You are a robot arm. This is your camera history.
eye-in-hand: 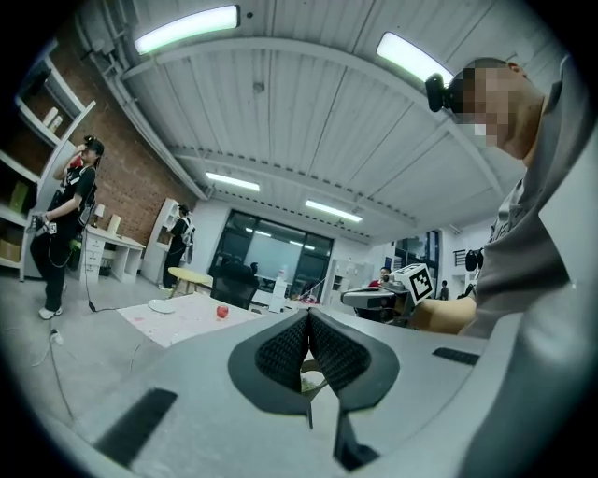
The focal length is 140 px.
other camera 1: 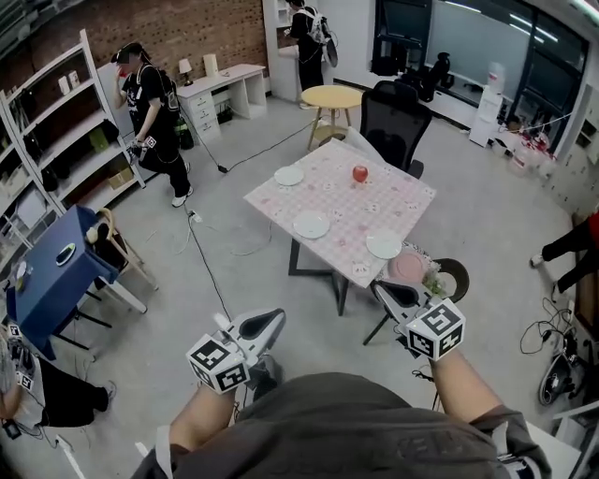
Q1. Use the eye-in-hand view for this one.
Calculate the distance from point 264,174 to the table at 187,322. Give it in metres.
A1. About 2.504 meters.

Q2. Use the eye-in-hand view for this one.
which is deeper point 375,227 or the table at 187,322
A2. Point 375,227.

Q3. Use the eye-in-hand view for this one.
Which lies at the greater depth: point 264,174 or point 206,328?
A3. Point 264,174.

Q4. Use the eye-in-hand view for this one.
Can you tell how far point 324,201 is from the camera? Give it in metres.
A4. About 3.325 meters.

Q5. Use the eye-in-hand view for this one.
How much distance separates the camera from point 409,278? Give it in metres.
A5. About 0.240 meters.

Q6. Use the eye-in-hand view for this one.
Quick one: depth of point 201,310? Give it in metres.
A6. About 0.751 meters.

